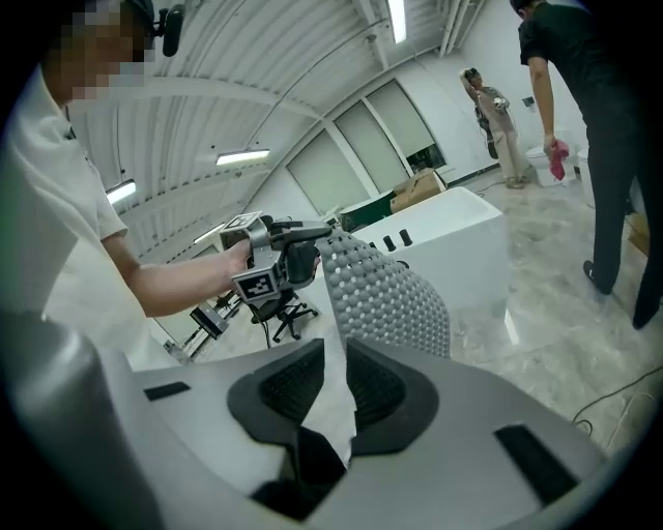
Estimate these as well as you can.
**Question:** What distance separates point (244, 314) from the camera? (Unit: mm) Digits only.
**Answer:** 3902

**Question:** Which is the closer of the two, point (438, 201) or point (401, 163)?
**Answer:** point (438, 201)

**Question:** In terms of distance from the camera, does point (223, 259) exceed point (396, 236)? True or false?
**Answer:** False

